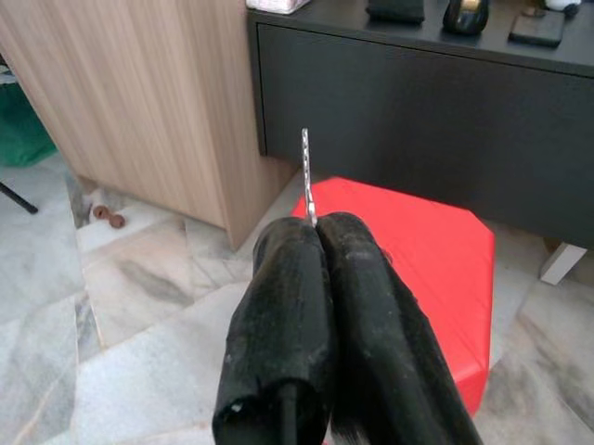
### Which of these two is further from the camera: the spot at [550, 23], the spot at [149, 117]?
The spot at [149, 117]

### Camera distance of the spot at [556, 337]? [cm]
81.6 cm

### What is the depth separation between the spot at [569, 85] and the spot at [270, 197], the farther of the two? [cm]
50.6 cm

### If I'm looking through this camera, how far away is the spot at [54, 82]? [cm]
83.6 cm

